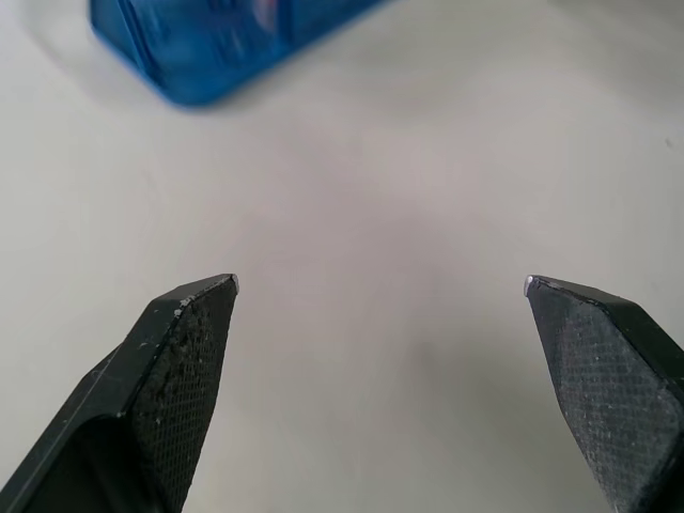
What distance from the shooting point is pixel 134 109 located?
0.578 feet

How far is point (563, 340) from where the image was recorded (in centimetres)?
8.3

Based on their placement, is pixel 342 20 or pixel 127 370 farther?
pixel 342 20

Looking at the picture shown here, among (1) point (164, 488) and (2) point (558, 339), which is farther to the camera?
(2) point (558, 339)

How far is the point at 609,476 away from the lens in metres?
0.07

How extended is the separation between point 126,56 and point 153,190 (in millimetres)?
60

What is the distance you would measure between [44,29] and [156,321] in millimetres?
204

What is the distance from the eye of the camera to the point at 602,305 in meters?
0.07

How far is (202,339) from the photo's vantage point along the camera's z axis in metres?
0.08

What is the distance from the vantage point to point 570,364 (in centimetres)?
8.0

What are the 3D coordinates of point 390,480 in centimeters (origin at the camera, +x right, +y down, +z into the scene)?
(1.3, 6.1, 11.5)

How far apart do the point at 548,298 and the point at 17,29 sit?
9.88 inches

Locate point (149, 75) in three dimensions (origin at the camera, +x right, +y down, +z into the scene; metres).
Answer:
(-0.077, -0.073, 0.165)

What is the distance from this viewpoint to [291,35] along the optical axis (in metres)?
0.18

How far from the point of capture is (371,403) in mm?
126

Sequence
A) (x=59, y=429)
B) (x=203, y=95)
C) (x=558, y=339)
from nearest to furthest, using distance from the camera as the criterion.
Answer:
(x=59, y=429), (x=558, y=339), (x=203, y=95)

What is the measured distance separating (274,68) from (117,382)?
0.17 m

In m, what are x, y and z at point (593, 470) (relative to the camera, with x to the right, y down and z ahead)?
(0.044, 0.037, 0.073)

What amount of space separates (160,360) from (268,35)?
15.4 centimetres

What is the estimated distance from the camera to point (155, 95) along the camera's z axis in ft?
0.59

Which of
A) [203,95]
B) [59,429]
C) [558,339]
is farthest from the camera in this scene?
[203,95]

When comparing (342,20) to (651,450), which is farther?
(342,20)

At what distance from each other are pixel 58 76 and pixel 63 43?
21 millimetres
